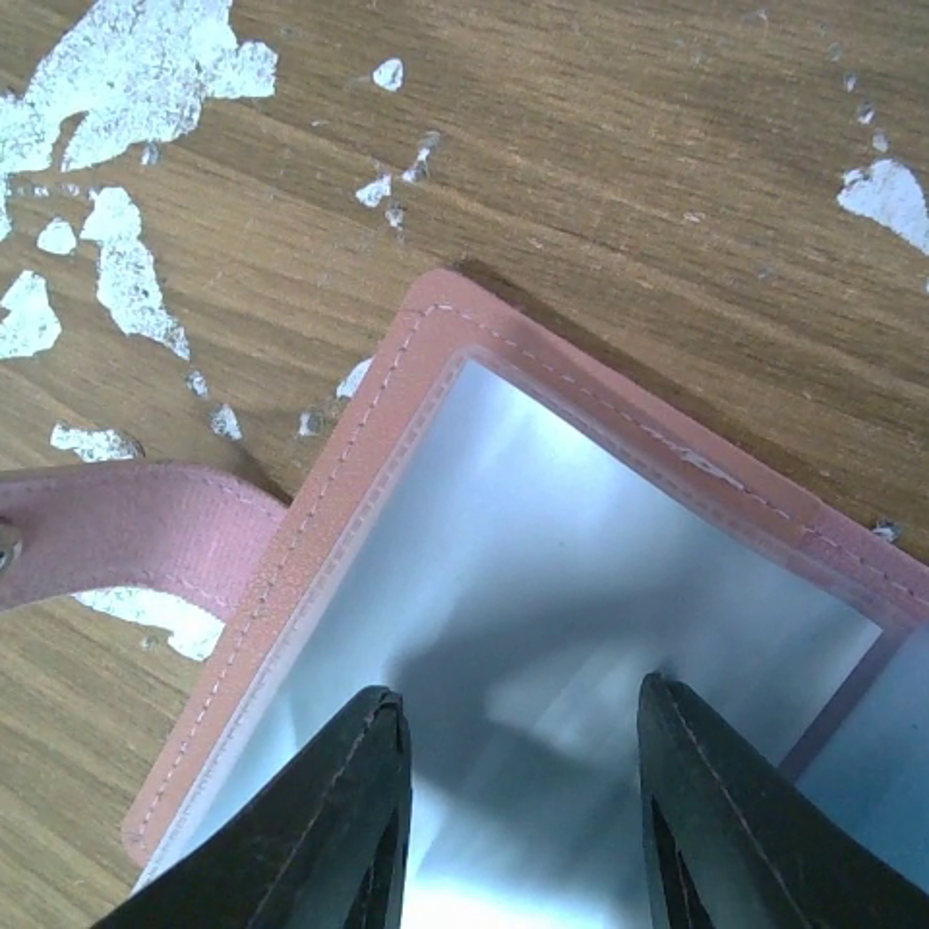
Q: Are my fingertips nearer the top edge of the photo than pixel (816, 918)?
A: yes
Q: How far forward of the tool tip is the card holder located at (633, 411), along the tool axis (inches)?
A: 0.7 in
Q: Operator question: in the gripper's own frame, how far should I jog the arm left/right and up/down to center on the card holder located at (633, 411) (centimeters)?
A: right 1.4 cm, then up 3.6 cm
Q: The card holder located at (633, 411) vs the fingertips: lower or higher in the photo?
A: higher
